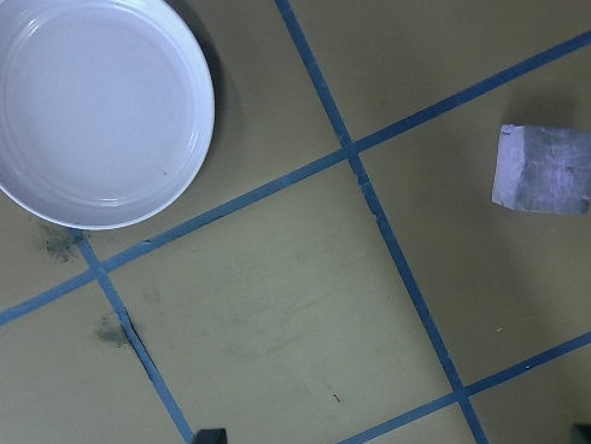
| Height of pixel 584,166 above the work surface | 2 inches. |
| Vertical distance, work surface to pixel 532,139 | 2 inches. |
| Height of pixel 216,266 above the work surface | 0 inches. |
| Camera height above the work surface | 19 inches. |
